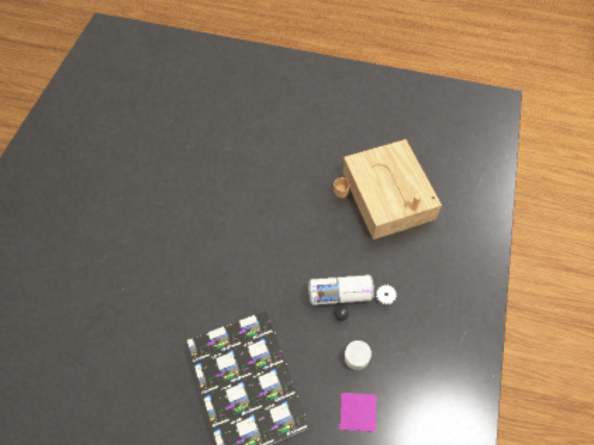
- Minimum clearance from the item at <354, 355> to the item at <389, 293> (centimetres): 9.9
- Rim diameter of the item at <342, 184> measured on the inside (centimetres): 3.4
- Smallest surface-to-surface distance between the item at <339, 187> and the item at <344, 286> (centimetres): 21.7
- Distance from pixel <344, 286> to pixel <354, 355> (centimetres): 14.2
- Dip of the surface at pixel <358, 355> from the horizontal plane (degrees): 1
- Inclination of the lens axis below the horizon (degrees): 60
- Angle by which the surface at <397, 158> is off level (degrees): 0
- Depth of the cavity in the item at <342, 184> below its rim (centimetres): 2.7
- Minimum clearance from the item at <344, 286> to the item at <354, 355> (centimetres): 8.8
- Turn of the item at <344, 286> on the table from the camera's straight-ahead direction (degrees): 90
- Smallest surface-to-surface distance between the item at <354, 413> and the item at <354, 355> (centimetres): 4.7
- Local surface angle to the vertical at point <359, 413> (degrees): 90
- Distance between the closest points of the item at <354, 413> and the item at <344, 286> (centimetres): 18.2
